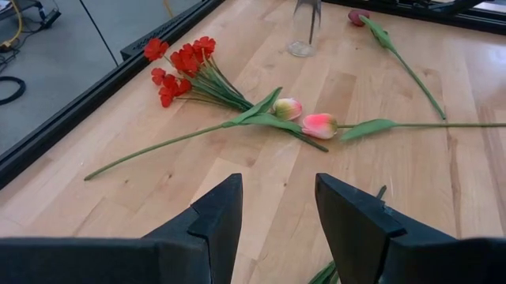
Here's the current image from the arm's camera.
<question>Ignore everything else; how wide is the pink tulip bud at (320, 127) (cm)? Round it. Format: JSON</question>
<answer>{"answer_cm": 3}</answer>
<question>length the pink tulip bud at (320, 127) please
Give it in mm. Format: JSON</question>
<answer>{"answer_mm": 47}</answer>
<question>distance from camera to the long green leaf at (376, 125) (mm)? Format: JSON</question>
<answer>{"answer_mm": 359}</answer>
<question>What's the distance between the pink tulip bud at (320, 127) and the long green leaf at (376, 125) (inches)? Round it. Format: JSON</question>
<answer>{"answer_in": 4}</answer>
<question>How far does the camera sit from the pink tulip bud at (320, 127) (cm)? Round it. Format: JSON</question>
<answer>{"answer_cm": 33}</answer>
